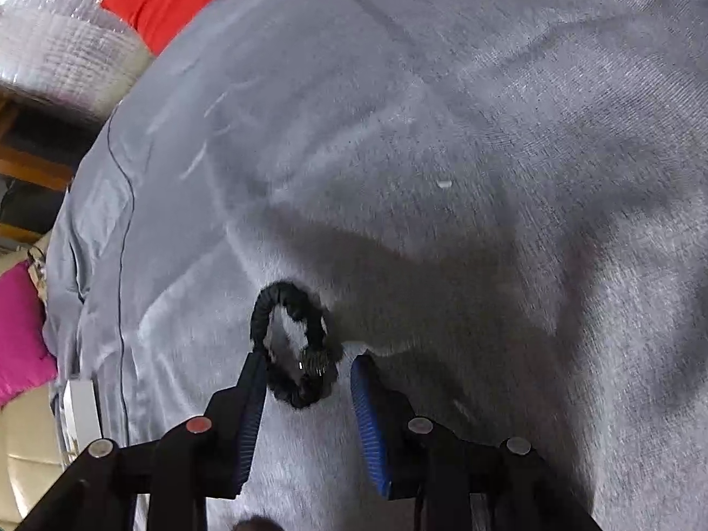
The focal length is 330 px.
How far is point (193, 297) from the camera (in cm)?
23.8
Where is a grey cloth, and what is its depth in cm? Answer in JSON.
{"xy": [456, 118], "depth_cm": 12.5}
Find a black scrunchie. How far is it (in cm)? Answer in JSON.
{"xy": [315, 363], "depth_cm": 13.2}
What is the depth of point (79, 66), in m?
0.645
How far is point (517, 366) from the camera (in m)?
0.090
